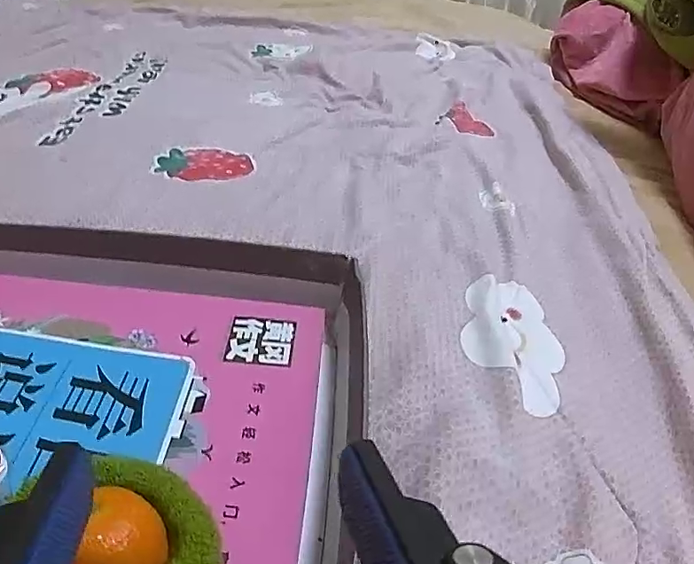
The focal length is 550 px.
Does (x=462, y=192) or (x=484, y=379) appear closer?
(x=484, y=379)

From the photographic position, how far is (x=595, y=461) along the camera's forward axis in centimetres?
23.4

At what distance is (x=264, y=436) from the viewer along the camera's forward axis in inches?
8.38

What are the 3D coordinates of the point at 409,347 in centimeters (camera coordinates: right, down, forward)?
(3.3, 3.3, 27.7)

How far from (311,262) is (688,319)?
0.278 metres

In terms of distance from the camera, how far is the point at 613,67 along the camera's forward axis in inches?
28.70

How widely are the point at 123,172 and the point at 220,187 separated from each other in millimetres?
78

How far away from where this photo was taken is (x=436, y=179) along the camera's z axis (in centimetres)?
43.5

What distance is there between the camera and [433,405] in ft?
0.807

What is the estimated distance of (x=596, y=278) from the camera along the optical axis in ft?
1.160

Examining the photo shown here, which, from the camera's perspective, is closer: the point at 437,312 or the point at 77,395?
the point at 77,395

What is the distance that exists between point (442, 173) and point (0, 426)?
0.372 meters

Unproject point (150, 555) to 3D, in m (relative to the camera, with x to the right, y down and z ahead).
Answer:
(-0.055, 0.081, 0.138)

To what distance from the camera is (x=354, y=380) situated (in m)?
0.220

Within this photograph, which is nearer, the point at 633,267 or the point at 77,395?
the point at 77,395

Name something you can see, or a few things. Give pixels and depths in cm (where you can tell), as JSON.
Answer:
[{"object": "green fuzzy ring", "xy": [204, 531]}, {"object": "bed", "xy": [315, 119], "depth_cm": 50.6}, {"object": "orange", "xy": [120, 540], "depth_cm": 13.6}, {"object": "shallow box", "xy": [346, 403]}]

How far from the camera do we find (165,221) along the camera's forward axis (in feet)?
1.124

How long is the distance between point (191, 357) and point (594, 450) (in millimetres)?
202
